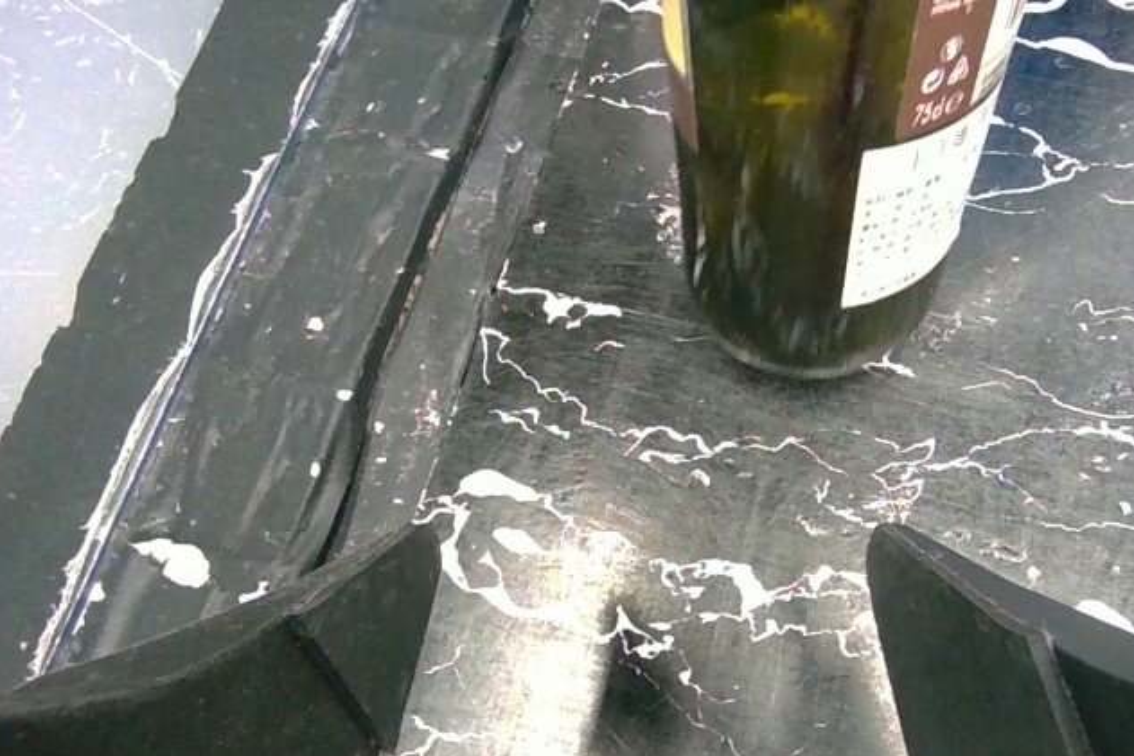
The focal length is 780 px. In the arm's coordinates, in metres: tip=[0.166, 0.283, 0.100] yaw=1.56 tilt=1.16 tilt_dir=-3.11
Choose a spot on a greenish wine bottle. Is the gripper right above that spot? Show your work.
Greenish wine bottle: pixel (831, 90)
Spot straight below the gripper: (680, 585)
Offset right in the picture ≈ 0.036 m
Offset up in the picture ≈ 0.076 m
Picture right, in the arm's axes = (cos(yaw), sin(yaw)) = (cos(1.56), sin(1.56)) = (0.011, 1.000)
Picture up, in the arm's axes = (-sin(yaw), cos(yaw)) = (-1.000, 0.011)
Move = offset right × picture right + offset up × picture up = 0.036 × (0.011, 1.000) + 0.076 × (-1.000, 0.011) = (-0.076, 0.037) m
Goal = tip + move = (0.166, 0.283) + (-0.076, 0.037) = (0.090, 0.320) m
Length of the move = √((-0.076)² + 0.037²) = 0.085 m
Lined up (within 0.02 m)? 0.085 ≥ 0.02, so no
